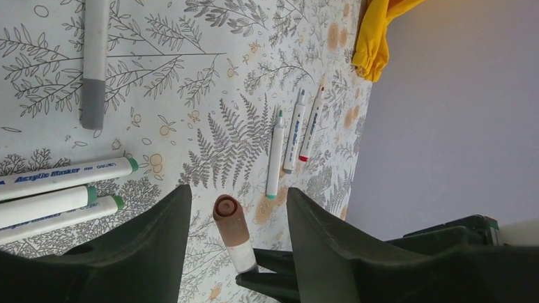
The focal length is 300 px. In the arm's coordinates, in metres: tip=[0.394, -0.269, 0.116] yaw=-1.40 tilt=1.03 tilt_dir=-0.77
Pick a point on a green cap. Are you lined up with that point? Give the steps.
Green cap: pixel (116, 198)
Spot straight below the gripper: (119, 150)
Error right in the image ≈ -0.010 m
Error up in the image ≈ -0.031 m
Image right, in the arm's axes = (cos(yaw), sin(yaw)) = (cos(-1.40), sin(-1.40)) = (0.170, -0.985)
Image up, in the arm's axes = (-sin(yaw), cos(yaw)) = (0.985, 0.170)
Move = error right * image right + error up * image up = -0.010 * (0.170, -0.985) + (-0.031) * (0.985, 0.170) = (-0.032, 0.005) m
Target = tip + move = (0.394, -0.269) + (-0.032, 0.005) = (0.362, -0.264) m
Length of the move = sqrt((-0.032)^2 + 0.005^2) = 0.032 m
Lined up (within 0.02 m)? 0.032 >= 0.02, so no
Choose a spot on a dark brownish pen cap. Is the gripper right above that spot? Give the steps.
Dark brownish pen cap: pixel (227, 210)
Spot straight below the gripper: (119, 150)
Error right in the image ≈ -0.023 m, ignoring height (the point only appears right of the landing spot because of the viewpoint)
Error up in the image ≈ 0.004 m
Image right, in the arm's axes = (cos(yaw), sin(yaw)) = (cos(-1.40), sin(-1.40)) = (0.170, -0.985)
Image up, in the arm's axes = (-sin(yaw), cos(yaw)) = (0.985, 0.170)
Move = error right * image right + error up * image up = -0.023 * (0.170, -0.985) + 0.004 * (0.985, 0.170) = (0.000, 0.023) m
Target = tip + move = (0.394, -0.269) + (0.000, 0.023) = (0.394, -0.246) m
Length of the move = sqrt(0.000^2 + 0.023^2) = 0.023 m
Lined up (within 0.02 m)? 0.023 >= 0.02, so no
